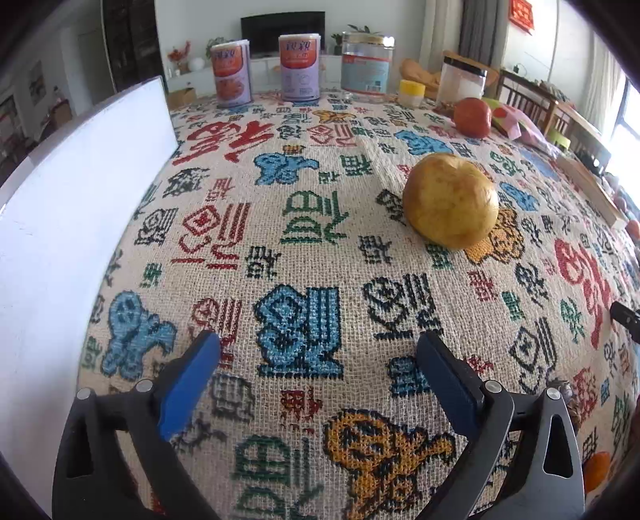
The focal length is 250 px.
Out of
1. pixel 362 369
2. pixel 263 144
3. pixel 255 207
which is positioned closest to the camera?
pixel 362 369

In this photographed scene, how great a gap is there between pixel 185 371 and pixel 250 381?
0.037 meters

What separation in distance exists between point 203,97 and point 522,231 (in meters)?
3.037

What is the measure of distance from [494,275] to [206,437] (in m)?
0.195

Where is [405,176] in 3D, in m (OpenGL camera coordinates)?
(0.080, 0.080, -0.203)

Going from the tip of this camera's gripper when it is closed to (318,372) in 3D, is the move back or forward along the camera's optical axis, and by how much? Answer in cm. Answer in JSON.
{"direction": "back", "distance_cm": 2.3}

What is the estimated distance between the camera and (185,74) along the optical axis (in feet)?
6.035

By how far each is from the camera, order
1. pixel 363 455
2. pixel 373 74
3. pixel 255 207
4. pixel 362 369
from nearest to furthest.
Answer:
pixel 363 455 → pixel 362 369 → pixel 255 207 → pixel 373 74

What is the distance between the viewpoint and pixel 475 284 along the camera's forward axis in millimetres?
136

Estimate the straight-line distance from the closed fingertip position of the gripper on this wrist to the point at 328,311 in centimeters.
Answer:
1.3

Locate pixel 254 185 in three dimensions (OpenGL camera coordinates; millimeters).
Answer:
(-52, 66, -194)

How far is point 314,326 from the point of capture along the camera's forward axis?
0.122m

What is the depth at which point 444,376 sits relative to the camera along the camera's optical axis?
80 millimetres

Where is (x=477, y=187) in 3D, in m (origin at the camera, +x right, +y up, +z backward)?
(0.090, 0.043, -0.113)

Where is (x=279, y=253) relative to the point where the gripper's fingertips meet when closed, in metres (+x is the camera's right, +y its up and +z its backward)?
(-0.023, 0.042, -0.019)

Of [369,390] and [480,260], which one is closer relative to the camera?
[369,390]

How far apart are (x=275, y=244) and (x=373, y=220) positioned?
0.069 metres

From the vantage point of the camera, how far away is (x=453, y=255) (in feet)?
0.491

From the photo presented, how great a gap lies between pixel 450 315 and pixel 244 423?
121 mm

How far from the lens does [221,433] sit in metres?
0.087

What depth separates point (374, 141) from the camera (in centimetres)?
24.6

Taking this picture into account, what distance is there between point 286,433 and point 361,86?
443 mm

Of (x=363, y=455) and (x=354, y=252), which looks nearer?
(x=363, y=455)

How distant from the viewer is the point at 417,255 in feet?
0.485

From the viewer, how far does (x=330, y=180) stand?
0.647 feet

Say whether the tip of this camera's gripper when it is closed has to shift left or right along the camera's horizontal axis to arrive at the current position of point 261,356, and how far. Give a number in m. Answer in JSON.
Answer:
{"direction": "left", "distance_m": 0.027}

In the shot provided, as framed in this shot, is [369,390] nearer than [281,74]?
Yes
